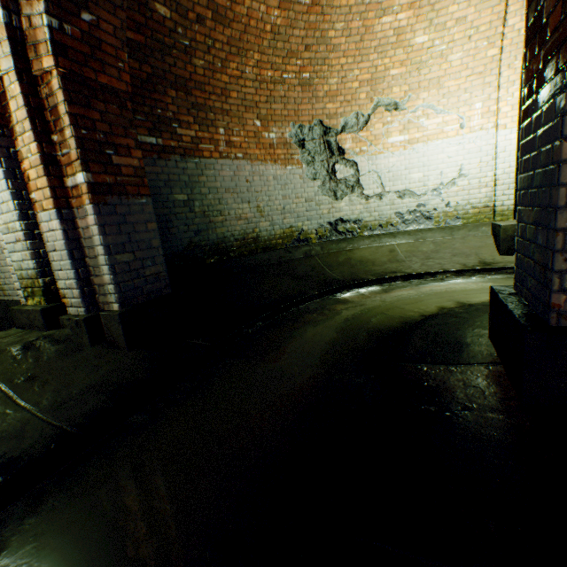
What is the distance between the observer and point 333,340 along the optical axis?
9.33ft

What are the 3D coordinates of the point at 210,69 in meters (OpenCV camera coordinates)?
(-1.09, -3.20, 4.24)

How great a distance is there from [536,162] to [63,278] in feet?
12.3

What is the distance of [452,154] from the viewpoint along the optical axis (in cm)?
543

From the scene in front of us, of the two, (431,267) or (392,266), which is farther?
(392,266)

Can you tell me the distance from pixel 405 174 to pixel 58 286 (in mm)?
5958

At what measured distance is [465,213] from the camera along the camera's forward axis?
5594mm

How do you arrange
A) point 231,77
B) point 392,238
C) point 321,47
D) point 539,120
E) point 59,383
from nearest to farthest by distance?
point 539,120
point 59,383
point 231,77
point 321,47
point 392,238

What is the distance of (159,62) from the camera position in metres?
3.71

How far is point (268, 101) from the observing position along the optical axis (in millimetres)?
5008

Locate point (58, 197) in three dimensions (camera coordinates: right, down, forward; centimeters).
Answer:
(-204, -78, 257)

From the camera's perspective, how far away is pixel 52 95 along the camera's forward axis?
2.43 metres

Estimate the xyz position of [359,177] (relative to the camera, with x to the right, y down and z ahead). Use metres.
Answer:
(1.55, -2.17, 5.80)

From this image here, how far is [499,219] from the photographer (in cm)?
524

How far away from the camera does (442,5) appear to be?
4453 mm

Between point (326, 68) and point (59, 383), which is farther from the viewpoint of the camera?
point (326, 68)

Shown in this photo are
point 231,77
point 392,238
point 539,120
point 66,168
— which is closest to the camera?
point 539,120

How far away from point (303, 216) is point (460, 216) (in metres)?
3.11

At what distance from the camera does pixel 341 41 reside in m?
4.80

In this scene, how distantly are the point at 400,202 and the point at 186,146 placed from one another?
420 cm

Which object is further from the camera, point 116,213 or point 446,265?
point 446,265

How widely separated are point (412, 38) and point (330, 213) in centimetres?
314

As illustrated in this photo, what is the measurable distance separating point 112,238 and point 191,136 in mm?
2414
